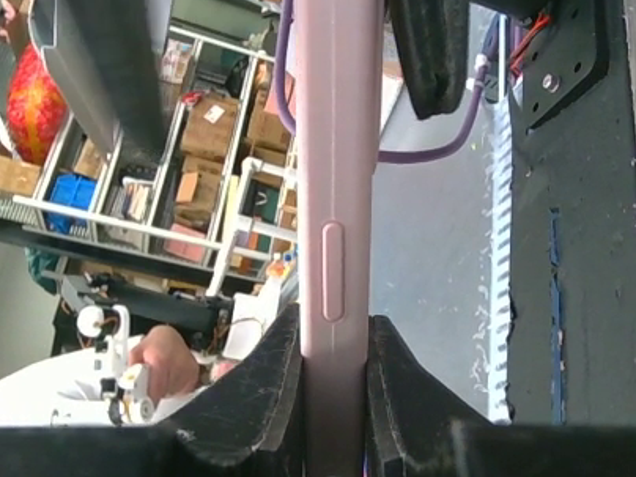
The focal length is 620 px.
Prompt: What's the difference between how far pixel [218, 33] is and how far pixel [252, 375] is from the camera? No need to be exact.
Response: 4122 mm

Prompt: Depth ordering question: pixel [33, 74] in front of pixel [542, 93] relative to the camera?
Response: no

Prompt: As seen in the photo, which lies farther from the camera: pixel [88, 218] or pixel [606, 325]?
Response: pixel [88, 218]

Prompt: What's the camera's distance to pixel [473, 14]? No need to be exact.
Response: 529 mm

